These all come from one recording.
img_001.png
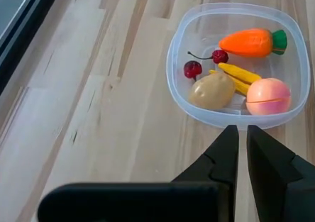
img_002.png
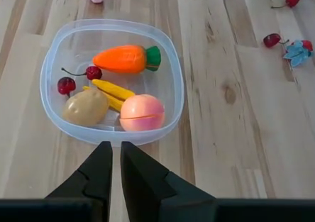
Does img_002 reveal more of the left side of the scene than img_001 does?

No

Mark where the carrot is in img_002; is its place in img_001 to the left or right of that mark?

Right

